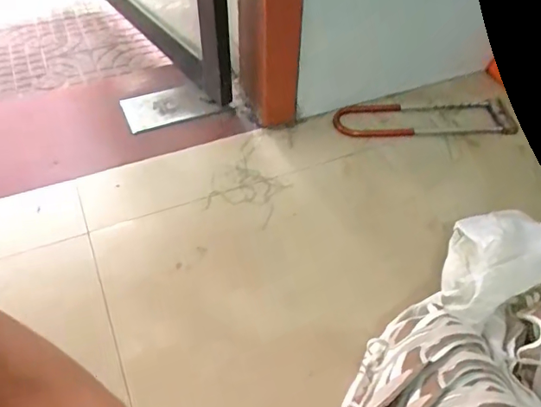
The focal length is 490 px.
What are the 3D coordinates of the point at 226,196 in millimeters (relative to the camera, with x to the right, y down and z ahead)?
(-83, -14, 942)

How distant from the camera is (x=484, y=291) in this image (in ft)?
2.13

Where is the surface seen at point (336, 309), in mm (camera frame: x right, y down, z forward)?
(107, 171, 797)

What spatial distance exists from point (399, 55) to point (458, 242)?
484 mm

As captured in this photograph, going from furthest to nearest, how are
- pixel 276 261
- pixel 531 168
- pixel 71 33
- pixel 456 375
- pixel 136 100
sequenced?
pixel 71 33 > pixel 136 100 > pixel 531 168 > pixel 276 261 > pixel 456 375

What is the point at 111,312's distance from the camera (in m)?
0.78

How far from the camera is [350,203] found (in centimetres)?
91.2

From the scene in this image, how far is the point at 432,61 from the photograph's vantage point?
1139mm

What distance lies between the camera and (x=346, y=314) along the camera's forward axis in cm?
79.5

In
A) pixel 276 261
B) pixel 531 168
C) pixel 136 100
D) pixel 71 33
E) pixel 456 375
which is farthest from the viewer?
pixel 71 33

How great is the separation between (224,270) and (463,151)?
0.58 m

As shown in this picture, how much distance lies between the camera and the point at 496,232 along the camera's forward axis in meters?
0.75

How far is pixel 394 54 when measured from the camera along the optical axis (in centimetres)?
108.8

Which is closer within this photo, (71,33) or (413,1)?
(413,1)

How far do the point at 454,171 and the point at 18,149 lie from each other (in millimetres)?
949

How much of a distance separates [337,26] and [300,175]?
0.991 feet

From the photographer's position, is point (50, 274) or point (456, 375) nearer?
point (456, 375)

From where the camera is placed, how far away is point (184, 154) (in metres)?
1.02

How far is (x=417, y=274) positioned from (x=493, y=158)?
345 mm

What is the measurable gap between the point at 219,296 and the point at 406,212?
0.39 metres

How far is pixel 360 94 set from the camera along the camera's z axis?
1.13 meters

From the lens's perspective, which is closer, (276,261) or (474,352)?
(474,352)

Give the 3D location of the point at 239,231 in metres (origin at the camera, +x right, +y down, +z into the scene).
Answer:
(-0.054, 0.050, 0.871)
